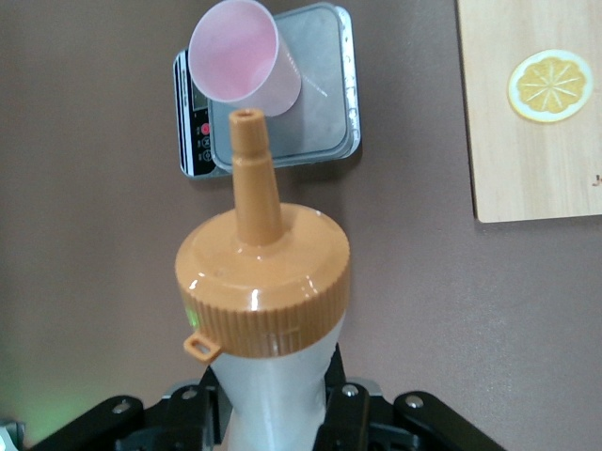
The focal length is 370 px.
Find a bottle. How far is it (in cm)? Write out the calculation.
Location: (261, 270)
Opposite edges: (178, 279), (349, 279)
Apparent size = 349 - 178 = 171 px
Physical size ≈ 4.8 cm
Depth = focal length × physical size / apparent size = 370 × 4.8 / 171 = 10.4 cm
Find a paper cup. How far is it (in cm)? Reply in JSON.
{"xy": [241, 65], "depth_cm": 33.1}
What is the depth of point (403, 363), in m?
0.352
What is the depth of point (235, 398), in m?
0.118
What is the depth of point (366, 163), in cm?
36.1
